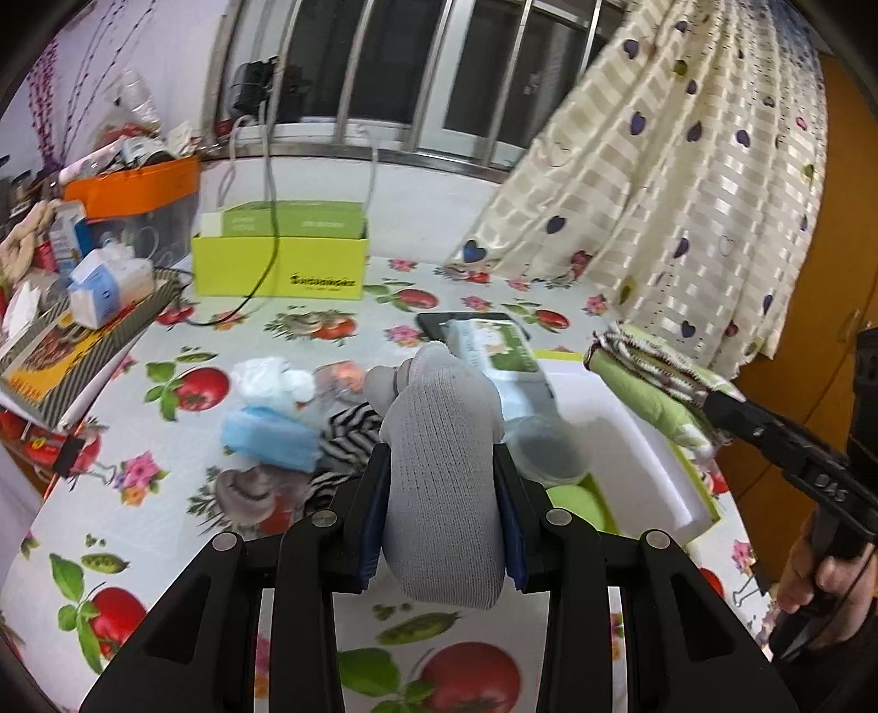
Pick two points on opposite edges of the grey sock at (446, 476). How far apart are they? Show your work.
Actual size: about 2.8 cm
Endpoints: (391, 477), (493, 476)
Apparent size = sqrt((493 - 391)^2 + (477 - 476)^2) = 102 px
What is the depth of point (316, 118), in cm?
49.5
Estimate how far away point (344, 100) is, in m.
0.445
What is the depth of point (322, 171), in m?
0.519
